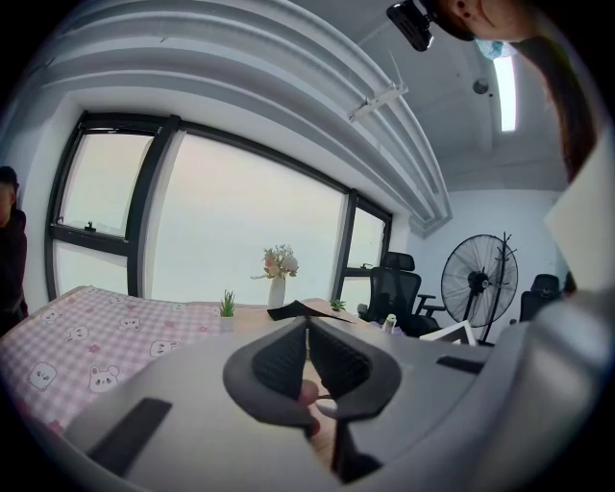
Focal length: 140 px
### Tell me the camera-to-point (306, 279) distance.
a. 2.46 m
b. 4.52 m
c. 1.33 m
c

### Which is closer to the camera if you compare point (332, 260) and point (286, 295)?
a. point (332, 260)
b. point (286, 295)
b

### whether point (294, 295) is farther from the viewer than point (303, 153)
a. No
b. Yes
b

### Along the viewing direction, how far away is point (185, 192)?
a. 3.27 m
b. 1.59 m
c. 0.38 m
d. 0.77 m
d

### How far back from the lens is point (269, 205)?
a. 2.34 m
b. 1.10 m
b

